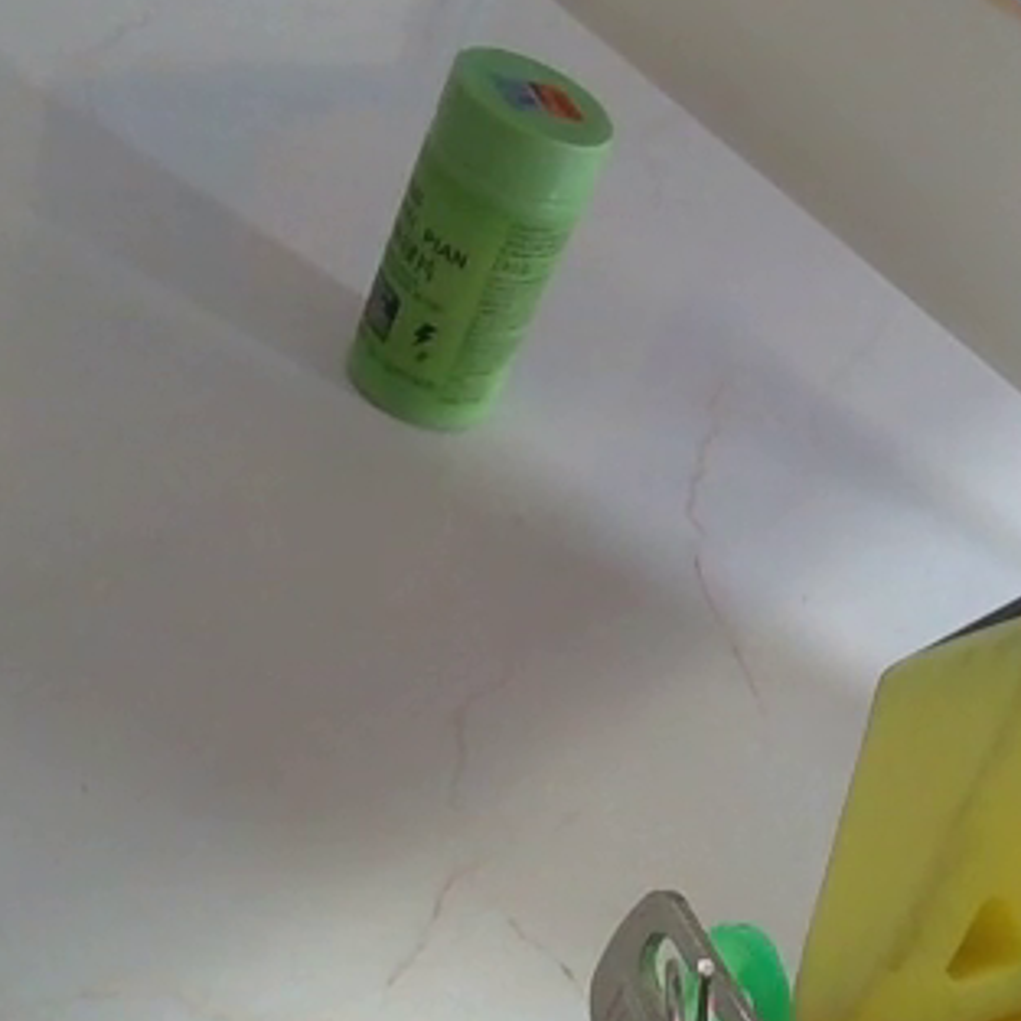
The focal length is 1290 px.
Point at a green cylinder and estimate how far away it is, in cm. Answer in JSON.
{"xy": [520, 138], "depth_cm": 35.0}
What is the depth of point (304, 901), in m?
0.289
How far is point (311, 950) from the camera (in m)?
0.282
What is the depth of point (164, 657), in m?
0.315
